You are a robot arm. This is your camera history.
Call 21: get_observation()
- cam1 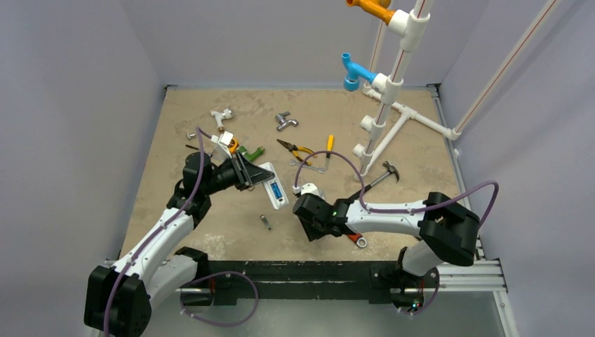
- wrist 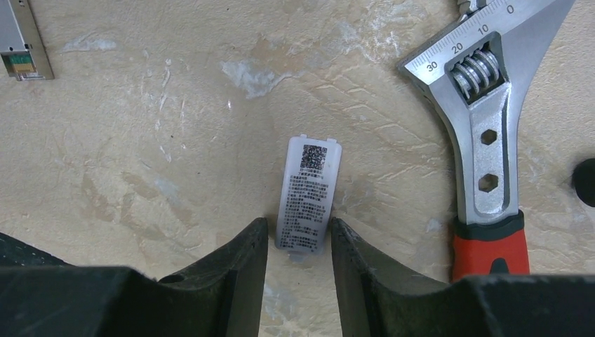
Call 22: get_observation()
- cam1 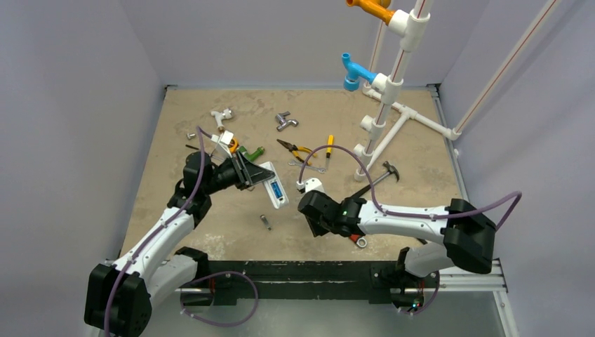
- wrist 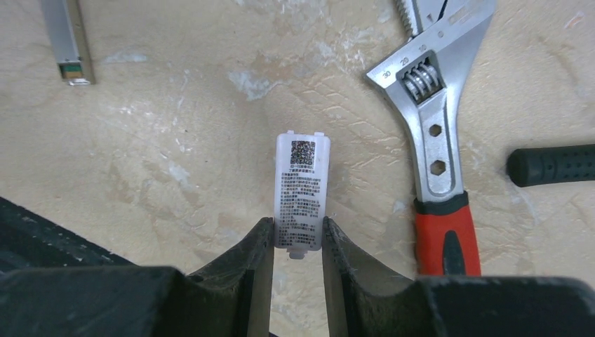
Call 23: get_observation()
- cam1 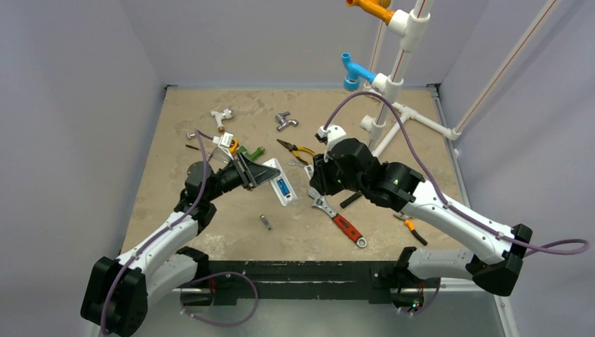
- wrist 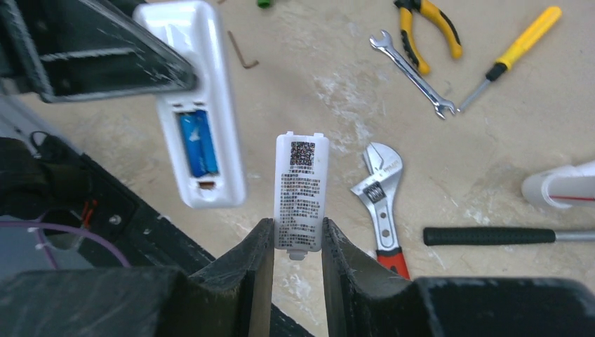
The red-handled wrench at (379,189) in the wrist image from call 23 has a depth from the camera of 351 millimeters.
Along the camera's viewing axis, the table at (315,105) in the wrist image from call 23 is 386 millimeters out.
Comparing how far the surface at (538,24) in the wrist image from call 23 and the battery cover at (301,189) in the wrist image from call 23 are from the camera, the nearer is the battery cover at (301,189) in the wrist image from call 23.
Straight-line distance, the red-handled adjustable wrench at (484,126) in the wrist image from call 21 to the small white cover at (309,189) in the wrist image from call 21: 79 millimeters.
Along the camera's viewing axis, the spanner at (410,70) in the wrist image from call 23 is 361 millimeters out.
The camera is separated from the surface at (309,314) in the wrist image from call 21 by 173 millimeters.
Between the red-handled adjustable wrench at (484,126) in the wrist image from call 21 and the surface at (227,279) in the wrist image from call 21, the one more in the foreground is the surface at (227,279) in the wrist image from call 21.
